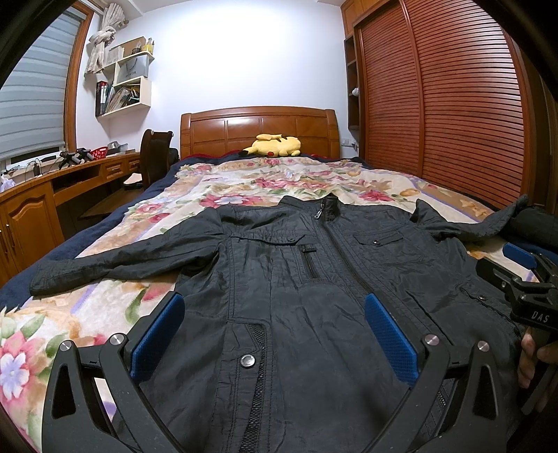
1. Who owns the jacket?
Can't tell from the photo
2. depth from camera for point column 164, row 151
118.8 centimeters
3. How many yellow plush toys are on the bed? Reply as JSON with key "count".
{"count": 1}
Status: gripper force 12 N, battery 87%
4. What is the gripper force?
12 N
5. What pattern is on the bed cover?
A floral pattern
